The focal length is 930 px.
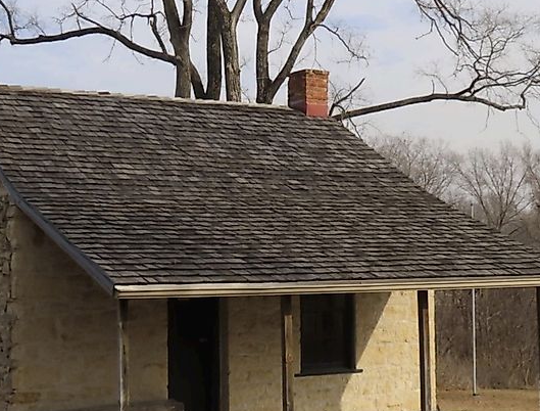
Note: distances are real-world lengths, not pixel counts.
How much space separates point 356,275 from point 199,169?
288 centimetres

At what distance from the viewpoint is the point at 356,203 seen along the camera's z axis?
1221 cm

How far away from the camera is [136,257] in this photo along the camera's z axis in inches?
351

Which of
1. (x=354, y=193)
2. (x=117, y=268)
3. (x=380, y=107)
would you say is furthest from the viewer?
(x=380, y=107)

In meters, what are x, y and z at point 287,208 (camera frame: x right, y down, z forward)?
(0.21, 0.03, 11.43)

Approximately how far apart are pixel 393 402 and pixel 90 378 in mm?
4704

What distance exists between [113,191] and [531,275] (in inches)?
201

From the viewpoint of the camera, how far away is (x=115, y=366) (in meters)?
10.7

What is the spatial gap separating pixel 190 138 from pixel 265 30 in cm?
1192

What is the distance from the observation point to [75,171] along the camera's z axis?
35.1ft

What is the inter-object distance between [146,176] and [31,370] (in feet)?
8.77

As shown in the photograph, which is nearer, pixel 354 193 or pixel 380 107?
pixel 354 193

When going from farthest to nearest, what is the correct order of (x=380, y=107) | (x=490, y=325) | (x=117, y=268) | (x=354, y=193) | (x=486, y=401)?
1. (x=490, y=325)
2. (x=380, y=107)
3. (x=486, y=401)
4. (x=354, y=193)
5. (x=117, y=268)

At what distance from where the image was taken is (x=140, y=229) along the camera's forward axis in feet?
31.8

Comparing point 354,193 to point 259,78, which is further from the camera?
point 259,78

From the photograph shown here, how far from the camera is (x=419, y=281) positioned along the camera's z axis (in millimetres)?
10327

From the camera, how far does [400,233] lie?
11557mm

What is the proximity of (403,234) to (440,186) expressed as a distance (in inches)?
1175

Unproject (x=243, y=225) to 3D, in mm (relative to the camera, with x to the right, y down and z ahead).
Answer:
(-301, 226, 10507)

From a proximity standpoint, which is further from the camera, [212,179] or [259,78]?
[259,78]

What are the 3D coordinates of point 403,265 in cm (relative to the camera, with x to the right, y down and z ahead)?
(152, 68, 1056)

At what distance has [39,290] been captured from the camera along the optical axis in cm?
1036

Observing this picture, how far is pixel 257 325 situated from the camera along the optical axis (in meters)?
12.0
